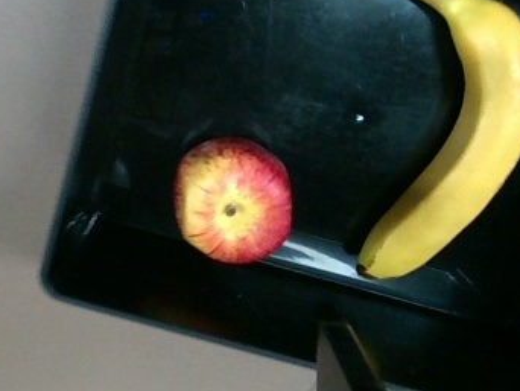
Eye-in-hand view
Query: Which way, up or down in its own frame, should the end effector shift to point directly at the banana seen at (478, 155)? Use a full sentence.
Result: To aim directly at the banana seen at (478, 155), the end effector must shift, in its own frame, up.
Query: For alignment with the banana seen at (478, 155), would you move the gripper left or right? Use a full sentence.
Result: Horizontally, the banana seen at (478, 155) is offset from the gripper to the right.
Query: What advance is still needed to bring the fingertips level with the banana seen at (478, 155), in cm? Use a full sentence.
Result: The axial distance from the jaws to the banana seen at (478, 155) is 18 cm.
